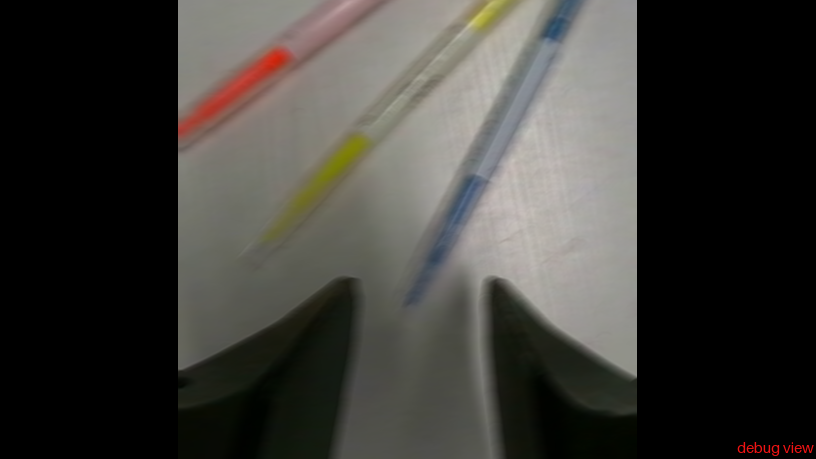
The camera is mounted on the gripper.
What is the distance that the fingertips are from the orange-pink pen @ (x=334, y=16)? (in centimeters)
9.2 cm in a straight line.
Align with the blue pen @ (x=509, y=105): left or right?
Right.
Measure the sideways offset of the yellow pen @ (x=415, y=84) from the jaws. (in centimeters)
Best guess: 0.3 cm left.
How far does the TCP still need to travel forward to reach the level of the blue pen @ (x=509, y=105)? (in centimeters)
5.9 cm ahead.
